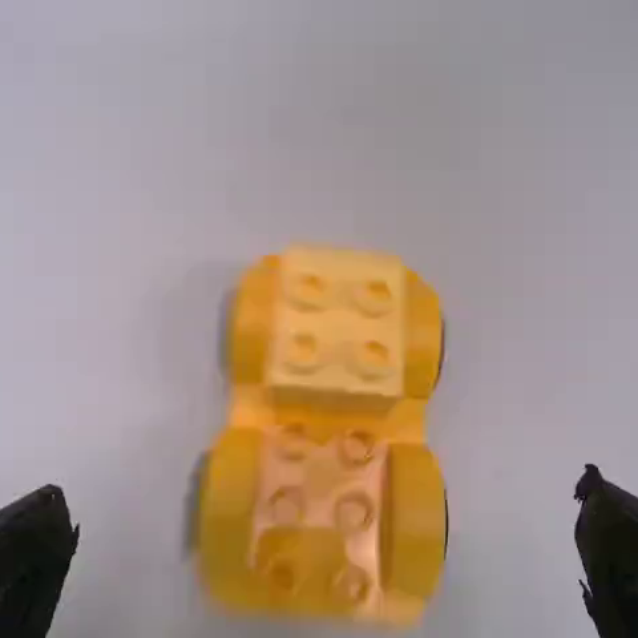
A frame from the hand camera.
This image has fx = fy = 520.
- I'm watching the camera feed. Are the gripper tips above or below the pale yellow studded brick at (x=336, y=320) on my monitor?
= below
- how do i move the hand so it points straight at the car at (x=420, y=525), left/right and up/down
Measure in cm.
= 2.2 to the right, 2.2 down
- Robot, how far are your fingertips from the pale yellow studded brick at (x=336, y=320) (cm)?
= 5.0
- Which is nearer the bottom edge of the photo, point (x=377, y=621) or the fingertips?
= point (x=377, y=621)
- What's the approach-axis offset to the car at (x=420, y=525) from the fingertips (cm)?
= 1.7
